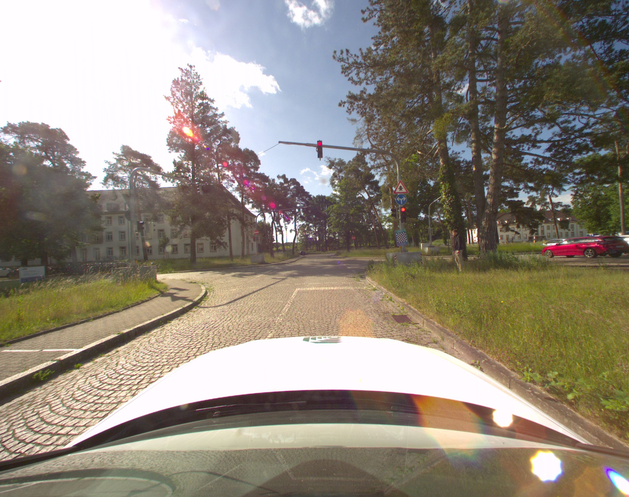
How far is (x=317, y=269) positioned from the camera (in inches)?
684

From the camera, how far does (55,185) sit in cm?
2473

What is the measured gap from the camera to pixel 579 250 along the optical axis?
16.1 m

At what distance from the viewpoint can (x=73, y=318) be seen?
557cm

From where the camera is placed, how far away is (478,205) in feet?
41.0

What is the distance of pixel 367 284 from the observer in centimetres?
1006

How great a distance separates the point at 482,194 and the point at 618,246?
1064 cm

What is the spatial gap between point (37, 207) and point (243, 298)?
35505 mm

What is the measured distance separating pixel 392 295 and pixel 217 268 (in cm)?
2209

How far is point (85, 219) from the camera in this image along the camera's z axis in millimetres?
25210

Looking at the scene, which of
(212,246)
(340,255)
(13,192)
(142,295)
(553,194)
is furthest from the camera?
(553,194)

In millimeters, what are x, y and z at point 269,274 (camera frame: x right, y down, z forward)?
(-3270, 1811, 15670)

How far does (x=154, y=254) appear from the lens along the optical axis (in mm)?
53068

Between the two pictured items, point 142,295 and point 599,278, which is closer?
point 599,278

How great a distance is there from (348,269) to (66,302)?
1349 centimetres

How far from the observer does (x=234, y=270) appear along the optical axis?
71.1ft

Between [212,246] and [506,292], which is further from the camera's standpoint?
[212,246]

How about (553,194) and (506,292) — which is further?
(553,194)

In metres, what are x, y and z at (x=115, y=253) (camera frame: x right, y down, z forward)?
(-45.86, 1.40, 53.12)

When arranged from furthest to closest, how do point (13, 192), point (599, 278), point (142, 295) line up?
point (13, 192)
point (142, 295)
point (599, 278)

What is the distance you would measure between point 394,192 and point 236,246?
4638 cm

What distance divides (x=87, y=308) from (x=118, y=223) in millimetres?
61522

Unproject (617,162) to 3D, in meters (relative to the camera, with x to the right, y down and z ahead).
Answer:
(13.98, -3.90, 11.03)
